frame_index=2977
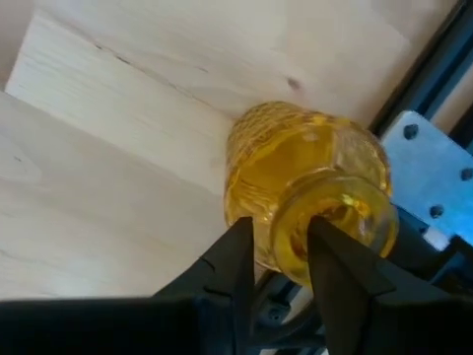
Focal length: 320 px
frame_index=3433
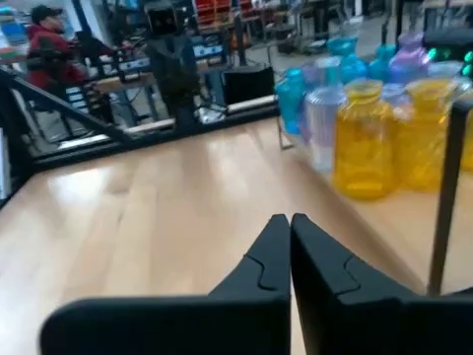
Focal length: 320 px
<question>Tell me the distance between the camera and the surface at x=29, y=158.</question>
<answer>0.711 meters</answer>
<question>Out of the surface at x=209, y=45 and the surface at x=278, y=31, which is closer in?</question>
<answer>the surface at x=209, y=45</answer>
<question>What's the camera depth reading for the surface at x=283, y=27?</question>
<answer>4.241 meters</answer>
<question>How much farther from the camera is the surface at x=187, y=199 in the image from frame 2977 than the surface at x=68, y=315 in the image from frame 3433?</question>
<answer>0.171 meters</answer>
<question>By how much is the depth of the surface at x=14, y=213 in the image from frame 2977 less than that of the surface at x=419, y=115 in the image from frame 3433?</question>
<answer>0.085 meters</answer>
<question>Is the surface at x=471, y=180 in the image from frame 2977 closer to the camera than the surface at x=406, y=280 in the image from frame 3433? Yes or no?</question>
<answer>yes</answer>
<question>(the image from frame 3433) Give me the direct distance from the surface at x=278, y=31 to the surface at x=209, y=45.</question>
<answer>4.115 meters</answer>
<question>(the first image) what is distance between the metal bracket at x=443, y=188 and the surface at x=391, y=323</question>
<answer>0.168 meters</answer>
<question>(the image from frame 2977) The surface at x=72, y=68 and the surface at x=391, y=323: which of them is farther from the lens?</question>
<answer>the surface at x=72, y=68</answer>
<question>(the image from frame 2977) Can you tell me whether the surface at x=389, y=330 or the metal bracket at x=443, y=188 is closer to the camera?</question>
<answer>the surface at x=389, y=330</answer>
